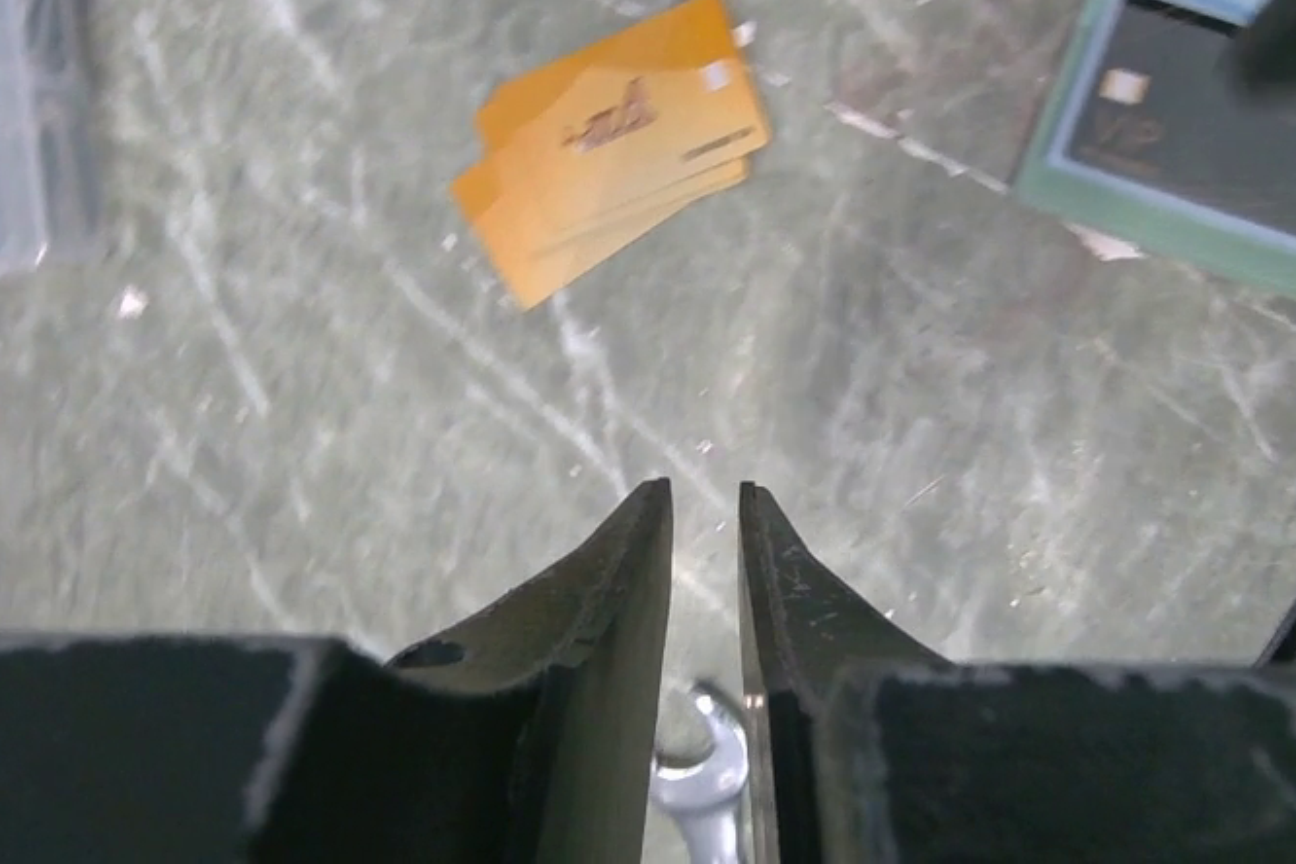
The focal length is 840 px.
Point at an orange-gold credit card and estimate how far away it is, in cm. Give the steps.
Position in the image: (629, 115)
Opposite edges: (499, 176), (744, 66)
Span in the image = sqrt((744 - 499)^2 + (176 - 66)^2) = 269 px
True span: about 9.4 cm
Distance from the camera = focal length * true span / span in the image = 840 * 9.4 / 269 = 29.4 cm
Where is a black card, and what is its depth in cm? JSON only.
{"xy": [1254, 154], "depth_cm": 26.5}
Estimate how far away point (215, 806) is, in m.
0.030
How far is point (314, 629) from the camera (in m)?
0.337
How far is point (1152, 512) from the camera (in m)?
0.287
